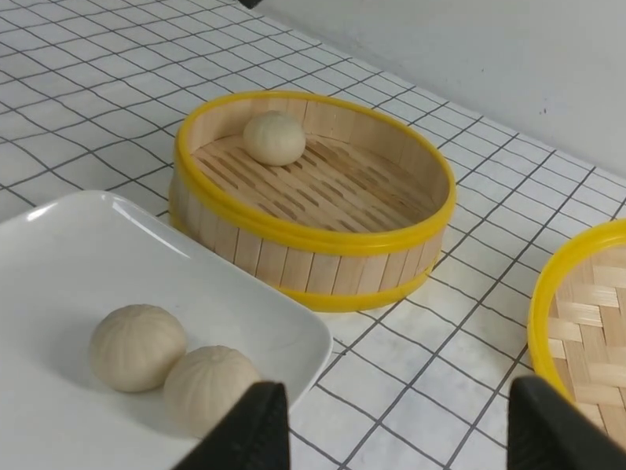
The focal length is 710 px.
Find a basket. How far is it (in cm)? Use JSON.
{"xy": [261, 221], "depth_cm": 47.3}
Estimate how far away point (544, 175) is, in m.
0.765
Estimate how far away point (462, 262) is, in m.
0.595
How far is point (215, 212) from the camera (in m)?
0.488
